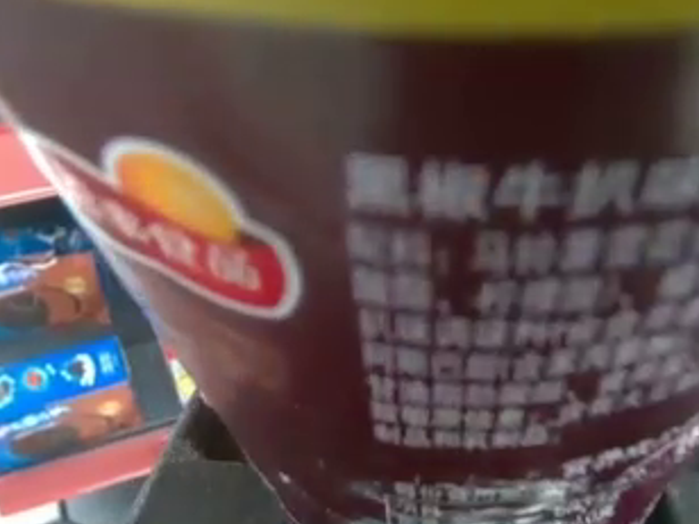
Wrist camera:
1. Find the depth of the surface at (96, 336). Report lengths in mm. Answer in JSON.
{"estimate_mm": 649}
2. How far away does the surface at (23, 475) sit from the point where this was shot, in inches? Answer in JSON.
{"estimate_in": 23.1}
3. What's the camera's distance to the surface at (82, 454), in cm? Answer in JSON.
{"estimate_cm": 60.1}
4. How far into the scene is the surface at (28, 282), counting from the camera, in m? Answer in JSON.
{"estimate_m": 0.620}
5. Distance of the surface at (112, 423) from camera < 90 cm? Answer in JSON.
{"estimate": true}
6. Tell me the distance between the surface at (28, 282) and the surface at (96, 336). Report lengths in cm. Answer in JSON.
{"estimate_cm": 7.1}
